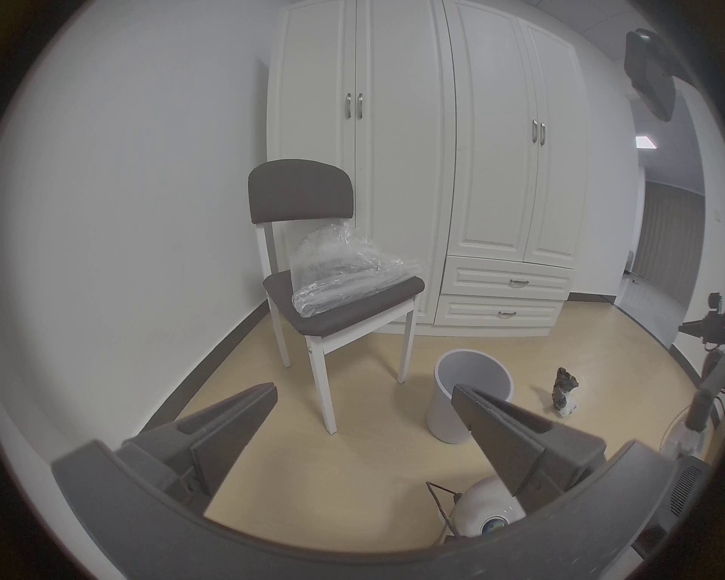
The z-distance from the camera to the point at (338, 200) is 68.8 cm.
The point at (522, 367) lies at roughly 73.9 cm from the camera.
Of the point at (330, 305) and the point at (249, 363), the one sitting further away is the point at (249, 363).
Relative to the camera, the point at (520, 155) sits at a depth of 57.2 cm.
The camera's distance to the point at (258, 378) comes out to 72.7 cm.
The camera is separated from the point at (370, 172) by 70.5 cm.
